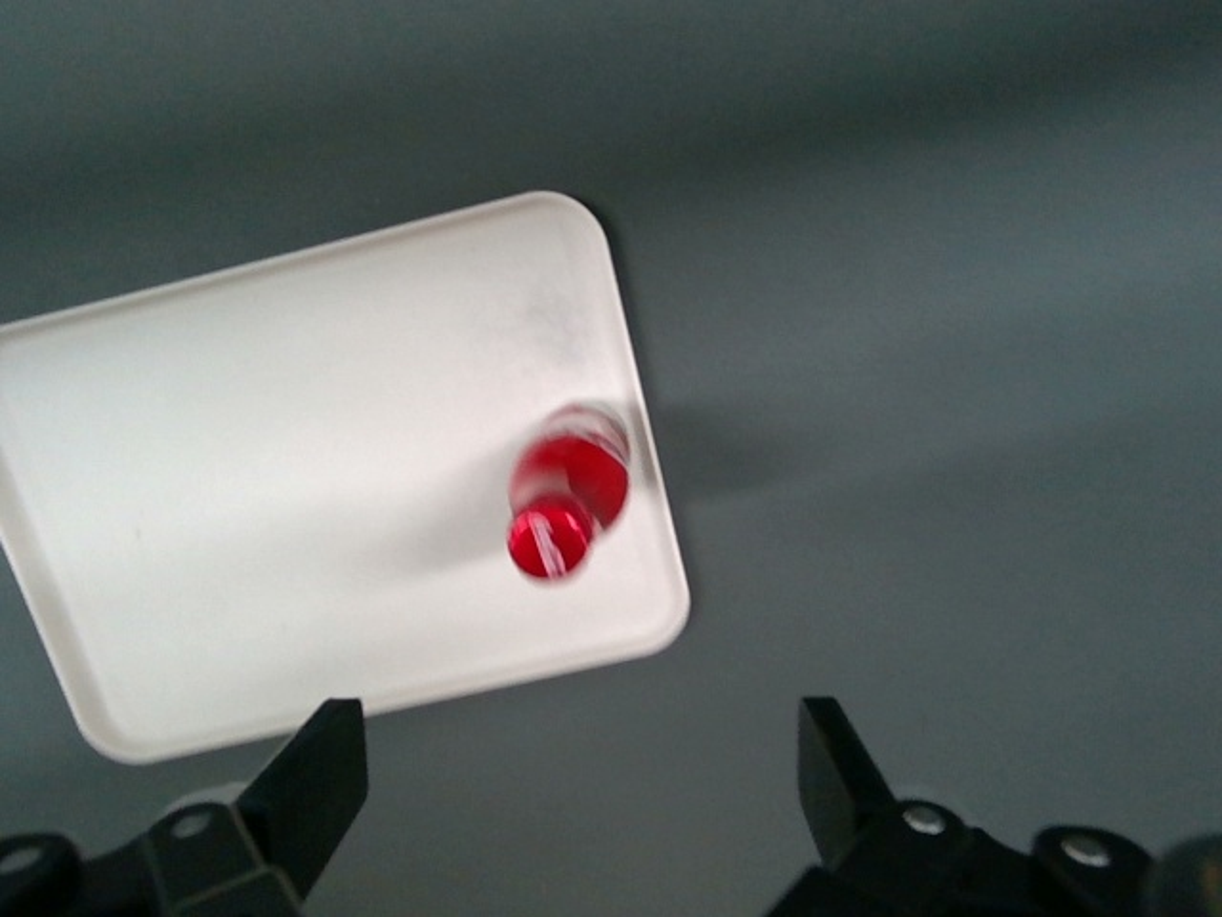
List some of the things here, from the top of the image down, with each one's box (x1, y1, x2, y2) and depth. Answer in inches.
- white tray: [0, 193, 689, 762], 16.6 in
- red bottle: [508, 405, 630, 579], 10.5 in

